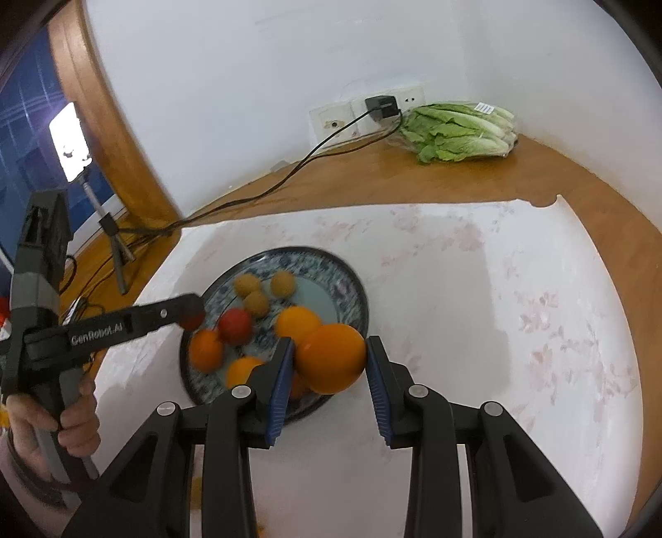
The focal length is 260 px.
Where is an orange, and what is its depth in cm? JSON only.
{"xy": [329, 359], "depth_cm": 10.9}
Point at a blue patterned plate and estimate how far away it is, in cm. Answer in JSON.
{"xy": [329, 288], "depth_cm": 21.9}
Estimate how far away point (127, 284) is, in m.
0.377
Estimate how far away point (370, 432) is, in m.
0.139
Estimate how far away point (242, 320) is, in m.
0.193
